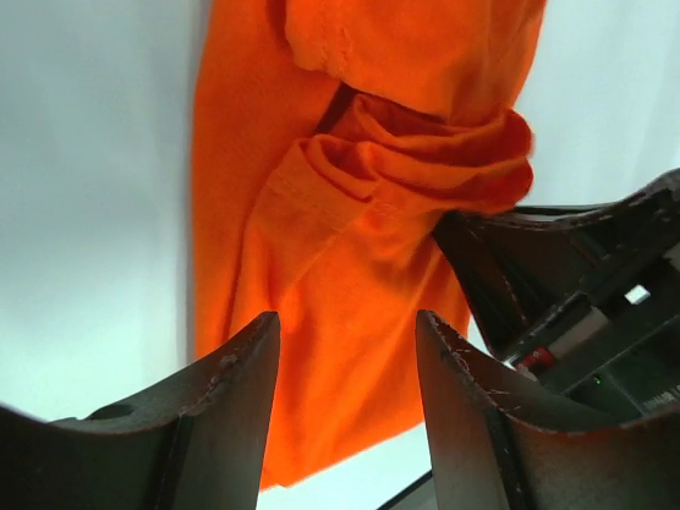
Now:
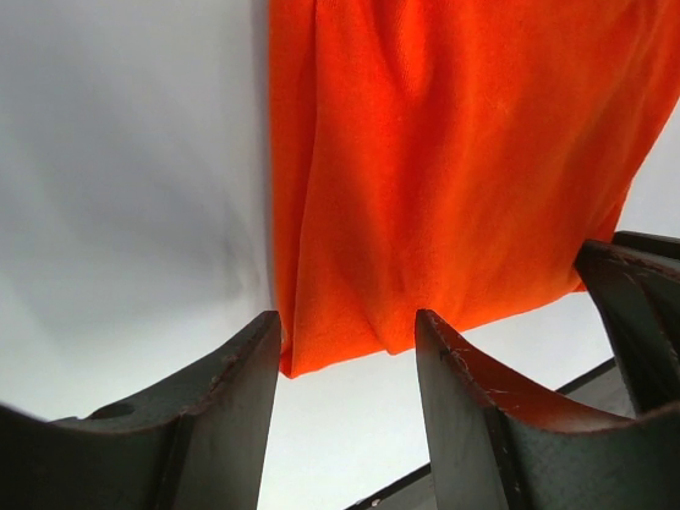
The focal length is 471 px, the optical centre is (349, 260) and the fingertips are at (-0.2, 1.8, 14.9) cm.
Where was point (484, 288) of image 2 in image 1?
[351, 429]
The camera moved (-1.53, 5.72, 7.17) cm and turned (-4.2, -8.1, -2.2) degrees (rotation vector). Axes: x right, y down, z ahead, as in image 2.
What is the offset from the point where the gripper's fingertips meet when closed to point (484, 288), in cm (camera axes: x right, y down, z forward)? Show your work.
In image 1: (351, 429)
Lens distortion: small
Corrected for the turn = (351, 429) rotated by (4.2, 8.1, 2.2) degrees = (411, 394)
Shift in y = 394 - 288 = 106 px
Pixels from centre = 394 - 260 = 134 px
Depth = (focal length × move down - pixels from centre × move ahead) / shift = (471 × 5.72 - 134 × 7.17) / 106 = (2694.12 - 960.78) / 106 = 1733.34 / 106 = 16.4 cm
Right of the camera = (x - centre x) × depth / focal length = (484 - 349) × 16.4 / 471 = 4.7 cm
Down from the camera = (y - centre y) × depth / focal length = (288 - 260) × 16.4 / 471 = 1.0 cm
Offset = (right, down, depth) - fingertips = (4.7, 1.0, 16.4) - (-0.2, 1.8, 14.9) = (4.9, -0.8, 1.5) cm
Between the fingers? maybe
